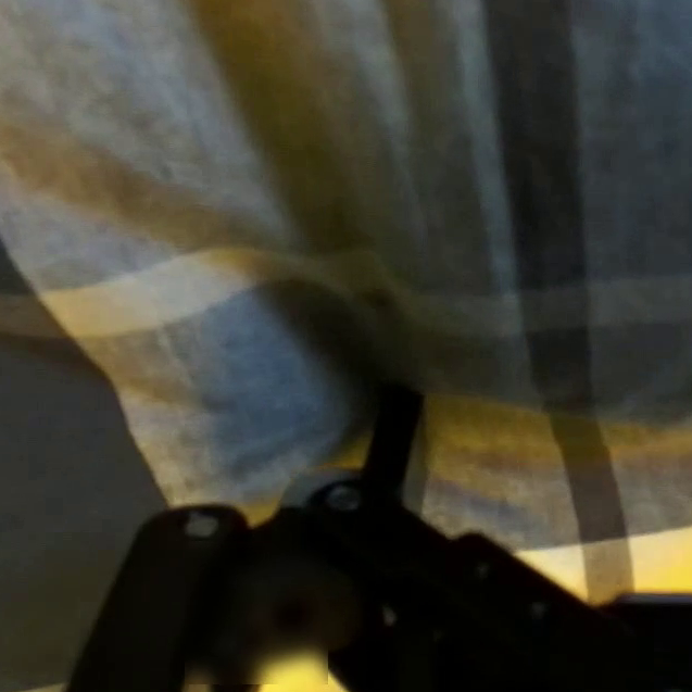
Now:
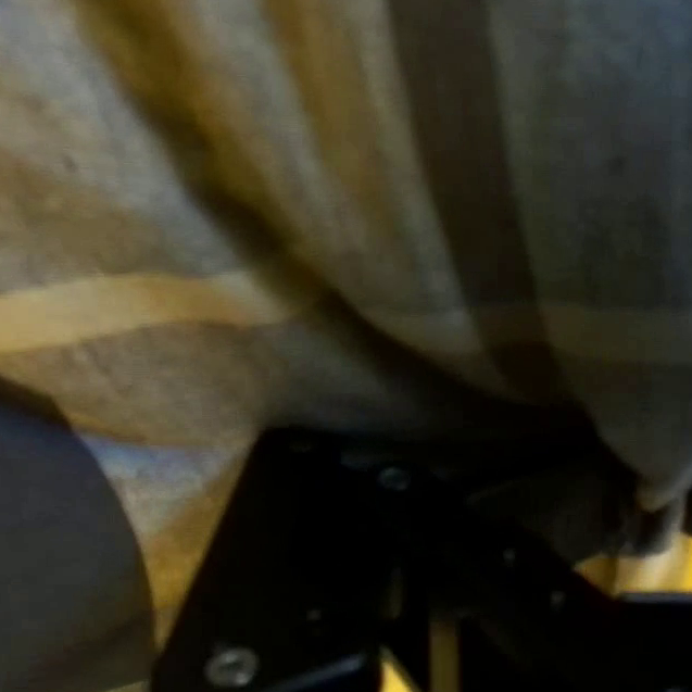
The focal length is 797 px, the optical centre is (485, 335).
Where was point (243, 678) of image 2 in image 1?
on the gripper
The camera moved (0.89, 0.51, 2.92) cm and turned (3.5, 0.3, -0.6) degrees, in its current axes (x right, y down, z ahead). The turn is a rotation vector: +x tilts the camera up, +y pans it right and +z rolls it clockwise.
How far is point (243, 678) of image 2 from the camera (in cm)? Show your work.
Match in image 1: it moves with the camera, so can't triangulate
Estimated depth ≈ 8.1 cm
